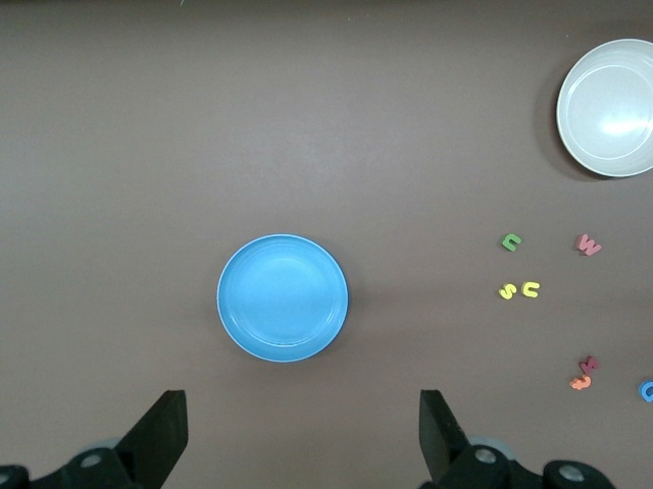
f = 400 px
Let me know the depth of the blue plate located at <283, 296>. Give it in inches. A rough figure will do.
24
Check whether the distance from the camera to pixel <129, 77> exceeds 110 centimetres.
No.
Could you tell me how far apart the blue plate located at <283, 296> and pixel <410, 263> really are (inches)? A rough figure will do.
8
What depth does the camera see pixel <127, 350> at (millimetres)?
629
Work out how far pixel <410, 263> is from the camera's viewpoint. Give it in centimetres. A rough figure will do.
62
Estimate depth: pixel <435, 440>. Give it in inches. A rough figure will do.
5
